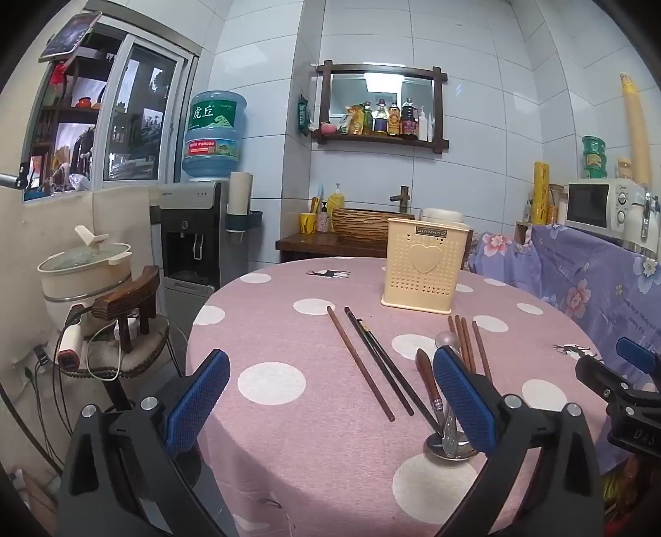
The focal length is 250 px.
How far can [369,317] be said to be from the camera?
0.405 m

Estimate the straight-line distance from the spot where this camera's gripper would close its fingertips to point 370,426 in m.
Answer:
0.119

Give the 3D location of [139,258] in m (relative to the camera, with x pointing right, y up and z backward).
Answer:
(-0.800, 0.076, -0.833)

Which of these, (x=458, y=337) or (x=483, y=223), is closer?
(x=458, y=337)

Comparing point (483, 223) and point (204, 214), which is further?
point (483, 223)

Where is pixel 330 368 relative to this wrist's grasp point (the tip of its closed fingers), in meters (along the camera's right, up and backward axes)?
(0.000, -0.068, -0.143)

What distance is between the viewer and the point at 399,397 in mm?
226

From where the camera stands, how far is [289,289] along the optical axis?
0.510 m

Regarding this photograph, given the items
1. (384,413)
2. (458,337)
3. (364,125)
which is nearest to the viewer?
(384,413)

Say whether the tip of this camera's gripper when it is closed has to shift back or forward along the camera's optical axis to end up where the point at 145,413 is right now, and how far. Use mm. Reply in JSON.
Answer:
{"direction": "back", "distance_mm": 77}

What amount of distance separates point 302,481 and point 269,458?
0.106 ft

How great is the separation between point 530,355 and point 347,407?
294 mm

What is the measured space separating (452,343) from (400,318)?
0.372 feet

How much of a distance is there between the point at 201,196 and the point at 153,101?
629 millimetres

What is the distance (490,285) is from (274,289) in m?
0.580

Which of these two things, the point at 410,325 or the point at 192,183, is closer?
the point at 410,325

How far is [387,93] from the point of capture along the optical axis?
119.0 centimetres

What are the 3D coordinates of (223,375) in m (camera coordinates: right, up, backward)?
(-0.045, -0.042, -0.094)

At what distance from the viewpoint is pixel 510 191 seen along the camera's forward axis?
118.7 centimetres

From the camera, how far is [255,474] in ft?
0.445

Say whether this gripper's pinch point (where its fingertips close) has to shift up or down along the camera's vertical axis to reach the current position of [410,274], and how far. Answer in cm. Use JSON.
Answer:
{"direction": "up", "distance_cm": 3.9}

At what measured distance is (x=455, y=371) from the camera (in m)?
0.081

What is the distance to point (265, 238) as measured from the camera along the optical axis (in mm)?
1142

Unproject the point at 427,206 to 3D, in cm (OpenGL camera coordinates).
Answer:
(54.8, 40.1, -133.4)

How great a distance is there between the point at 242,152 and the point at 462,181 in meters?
1.195

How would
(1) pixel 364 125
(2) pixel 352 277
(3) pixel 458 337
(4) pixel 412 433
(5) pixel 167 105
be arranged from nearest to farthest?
(4) pixel 412 433 < (3) pixel 458 337 < (2) pixel 352 277 < (5) pixel 167 105 < (1) pixel 364 125

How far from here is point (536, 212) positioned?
100.9cm
